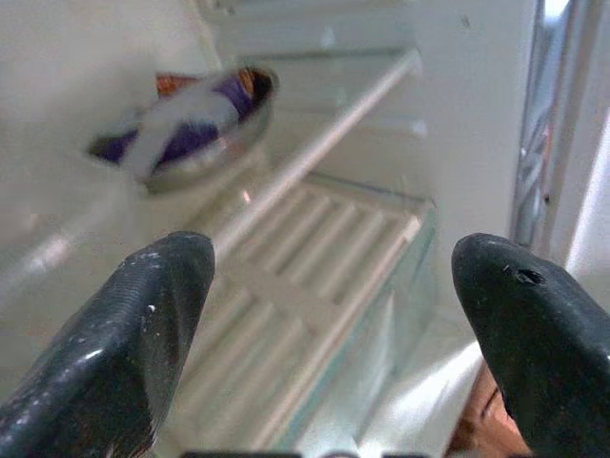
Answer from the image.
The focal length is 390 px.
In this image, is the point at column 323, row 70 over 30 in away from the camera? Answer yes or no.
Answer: no
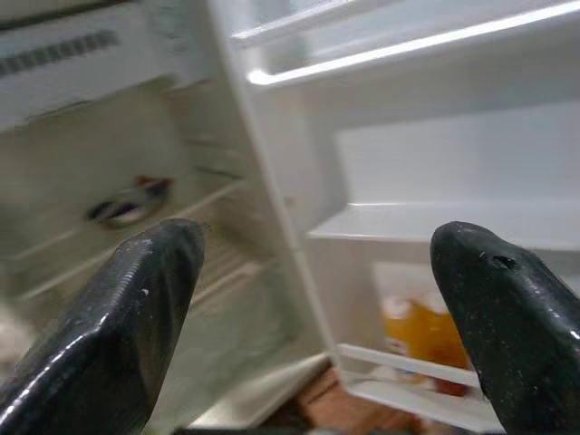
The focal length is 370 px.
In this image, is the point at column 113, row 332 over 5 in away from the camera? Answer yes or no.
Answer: no
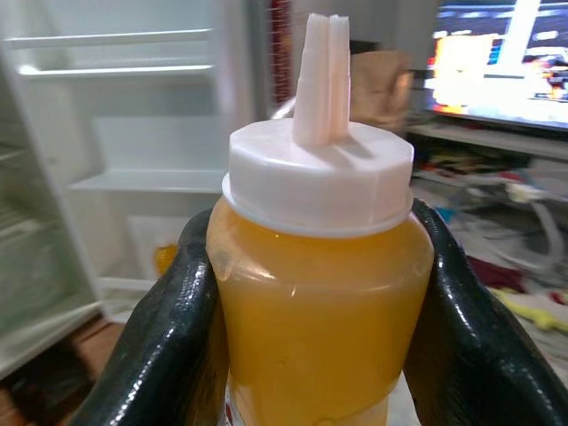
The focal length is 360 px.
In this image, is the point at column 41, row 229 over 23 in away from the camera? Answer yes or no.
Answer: yes
